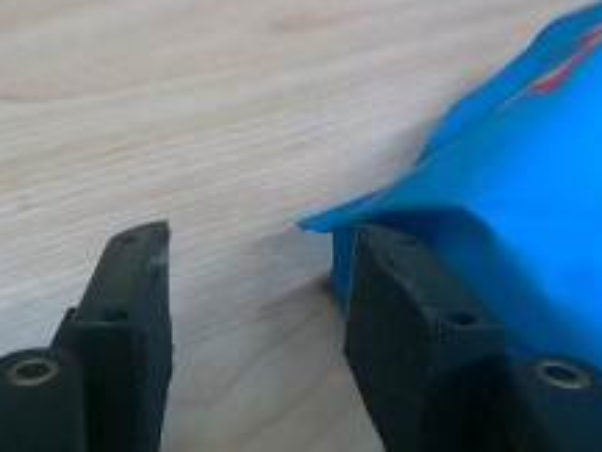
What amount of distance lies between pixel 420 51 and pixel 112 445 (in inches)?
6.88

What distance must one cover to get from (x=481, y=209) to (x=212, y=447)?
0.08m

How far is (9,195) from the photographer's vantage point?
158mm

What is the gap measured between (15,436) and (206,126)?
0.14m

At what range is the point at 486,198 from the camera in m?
0.11

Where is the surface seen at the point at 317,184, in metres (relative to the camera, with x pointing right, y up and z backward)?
(0.004, 0.012, -0.178)

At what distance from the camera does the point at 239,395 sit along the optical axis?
5.63 inches

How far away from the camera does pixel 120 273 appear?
3.29 inches

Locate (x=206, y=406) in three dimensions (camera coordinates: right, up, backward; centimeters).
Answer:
(-2.3, -4.3, -14.0)

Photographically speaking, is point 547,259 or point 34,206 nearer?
point 547,259

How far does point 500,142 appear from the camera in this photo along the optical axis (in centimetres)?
11.9

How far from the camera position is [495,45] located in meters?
0.22

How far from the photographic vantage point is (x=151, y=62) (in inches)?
7.50

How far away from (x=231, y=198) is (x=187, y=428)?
0.07 m

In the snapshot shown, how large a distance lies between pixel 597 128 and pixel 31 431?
0.12 meters

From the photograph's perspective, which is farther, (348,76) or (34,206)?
(348,76)

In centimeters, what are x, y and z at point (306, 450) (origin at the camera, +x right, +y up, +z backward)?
(0.1, -5.2, -14.0)

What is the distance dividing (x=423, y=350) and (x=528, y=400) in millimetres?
14

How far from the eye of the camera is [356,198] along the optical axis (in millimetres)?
178

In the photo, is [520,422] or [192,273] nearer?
[520,422]

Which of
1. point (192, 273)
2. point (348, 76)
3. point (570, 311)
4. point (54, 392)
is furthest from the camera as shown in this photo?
point (348, 76)

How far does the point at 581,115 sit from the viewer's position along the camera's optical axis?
0.13 meters

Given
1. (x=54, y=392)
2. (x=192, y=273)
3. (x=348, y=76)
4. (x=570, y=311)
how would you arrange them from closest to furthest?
(x=54, y=392)
(x=570, y=311)
(x=192, y=273)
(x=348, y=76)
